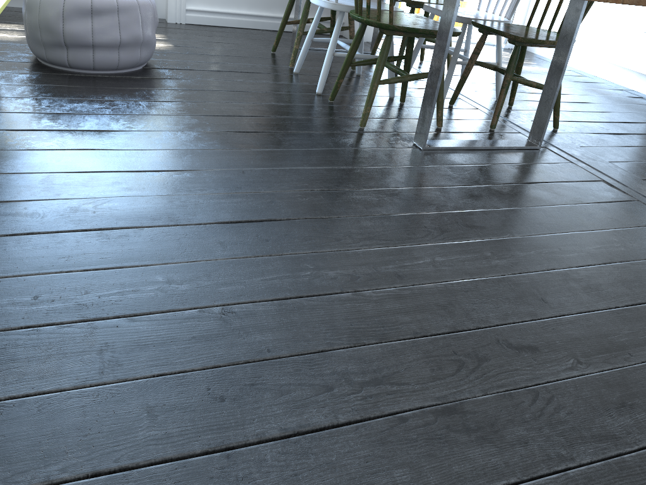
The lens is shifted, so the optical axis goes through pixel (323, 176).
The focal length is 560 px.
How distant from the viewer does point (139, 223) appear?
144 centimetres

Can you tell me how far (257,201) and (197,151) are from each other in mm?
405

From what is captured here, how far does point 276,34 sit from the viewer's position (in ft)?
13.4

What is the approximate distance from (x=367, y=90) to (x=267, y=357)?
6.91 ft

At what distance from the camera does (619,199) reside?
6.78ft

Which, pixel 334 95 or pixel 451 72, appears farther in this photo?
pixel 451 72

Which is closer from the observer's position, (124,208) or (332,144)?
(124,208)

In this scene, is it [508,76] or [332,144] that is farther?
[508,76]

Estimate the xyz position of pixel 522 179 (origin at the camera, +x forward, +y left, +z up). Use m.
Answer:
(2.12, -0.76, -0.01)

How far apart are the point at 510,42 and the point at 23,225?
2.13 meters

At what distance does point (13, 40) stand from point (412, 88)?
2.16m

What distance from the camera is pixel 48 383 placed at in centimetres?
94

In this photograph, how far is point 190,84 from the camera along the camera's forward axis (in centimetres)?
263

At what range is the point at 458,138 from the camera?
2455 mm

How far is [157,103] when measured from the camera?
7.63 feet

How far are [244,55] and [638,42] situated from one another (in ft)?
9.11

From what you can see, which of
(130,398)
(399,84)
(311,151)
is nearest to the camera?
(130,398)

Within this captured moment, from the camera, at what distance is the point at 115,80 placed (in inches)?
99.7

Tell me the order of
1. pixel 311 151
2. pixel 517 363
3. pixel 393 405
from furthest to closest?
pixel 311 151 > pixel 517 363 > pixel 393 405

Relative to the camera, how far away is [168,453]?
0.85m

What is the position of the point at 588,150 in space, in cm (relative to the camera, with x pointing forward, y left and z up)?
(257, -123, 12)

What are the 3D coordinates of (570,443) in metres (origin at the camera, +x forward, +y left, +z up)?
(0.98, -0.44, -0.47)

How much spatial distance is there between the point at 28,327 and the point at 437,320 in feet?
2.76
